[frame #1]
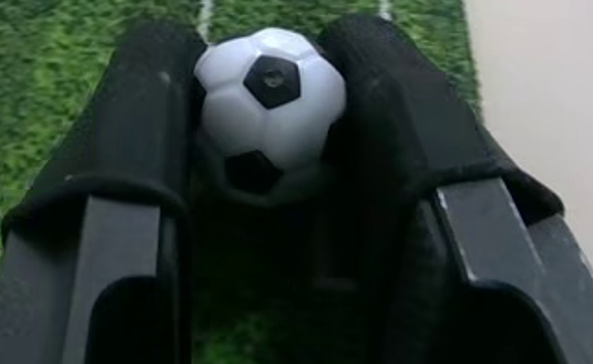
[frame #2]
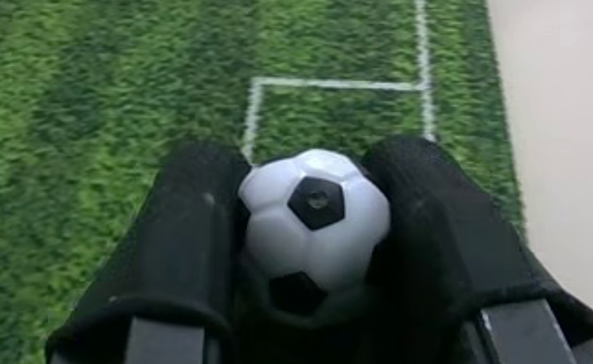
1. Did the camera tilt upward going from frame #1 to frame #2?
yes
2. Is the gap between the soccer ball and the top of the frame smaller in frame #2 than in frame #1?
no
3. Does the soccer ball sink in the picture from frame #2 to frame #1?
no
